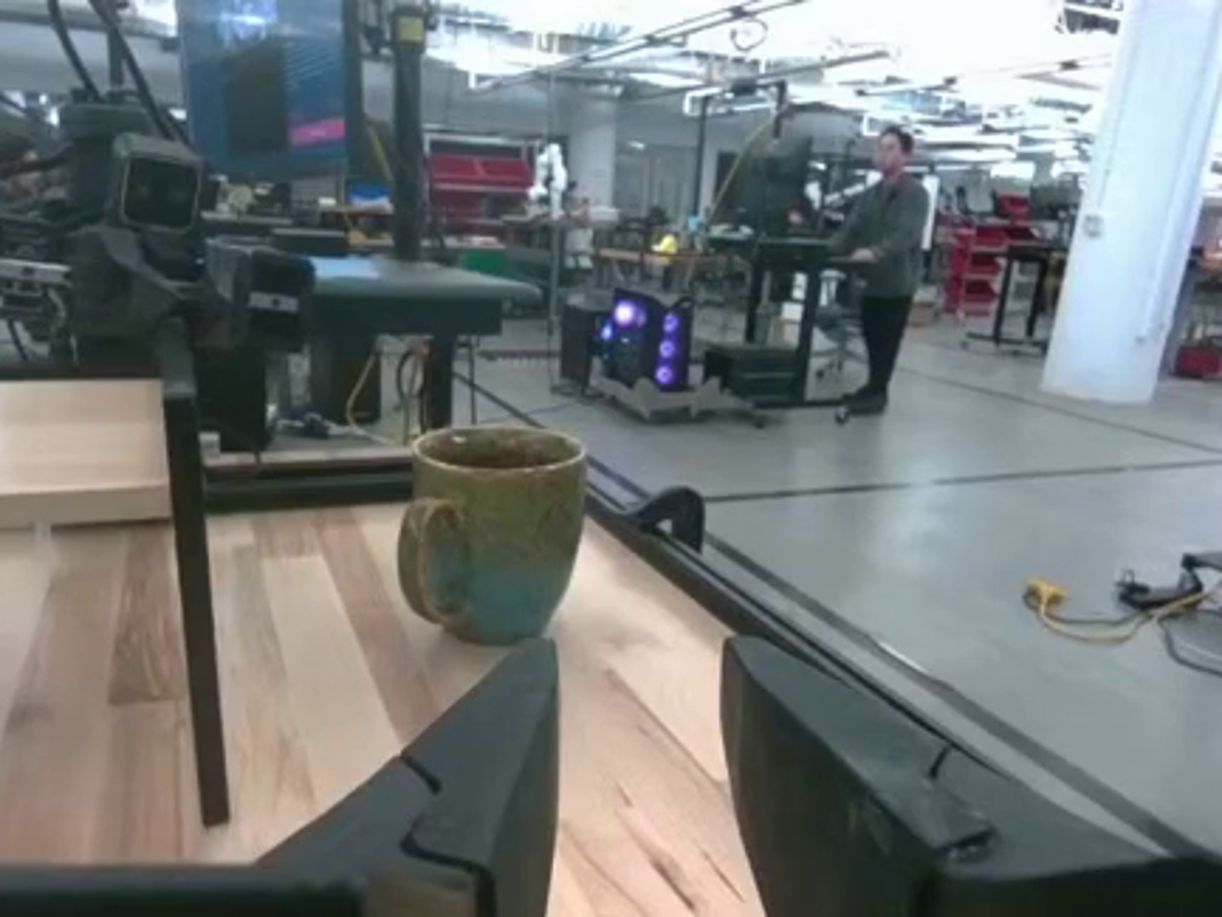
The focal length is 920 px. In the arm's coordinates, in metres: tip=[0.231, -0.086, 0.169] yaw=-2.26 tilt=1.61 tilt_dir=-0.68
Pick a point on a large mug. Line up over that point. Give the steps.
Large mug: at (489, 526)
Going straight down, the gripper lands: below the image
Gap right in the image ≈ -0.031 m
Gap up in the image ≈ 0.352 m
Image right, in the arm's axes = (cos(yaw), sin(yaw)) = (cos(-2.26), sin(-2.26)) = (-0.636, -0.772)
Image up, in the arm's axes = (-sin(yaw), cos(yaw)) = (0.772, -0.636)
Move = gap right × image right + gap up × image up = -0.031 × (-0.636, -0.772) + 0.352 × (0.772, -0.636) = (0.291, -0.200) m
Goal = tip + move = (0.231, -0.086) + (0.291, -0.200) = (0.522, -0.286) m
Length of the move = √(0.291² + (-0.200)²) = 0.353 m
Lined up to begin with (within 0.02 m)? 0.353 ≥ 0.02, so no
